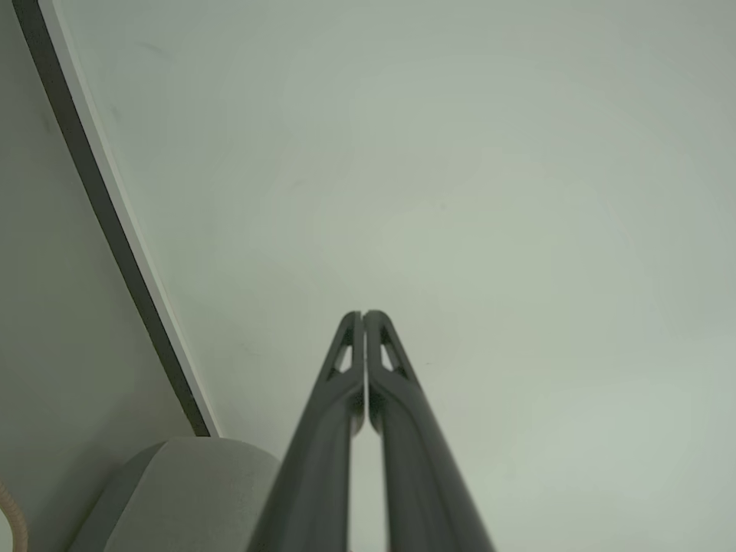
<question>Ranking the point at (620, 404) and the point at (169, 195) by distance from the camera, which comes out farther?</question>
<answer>the point at (620, 404)</answer>
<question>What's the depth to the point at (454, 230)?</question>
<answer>26.2 inches</answer>
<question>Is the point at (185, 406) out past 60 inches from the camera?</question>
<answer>no</answer>
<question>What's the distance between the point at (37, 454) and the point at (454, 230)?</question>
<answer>29.3 inches</answer>
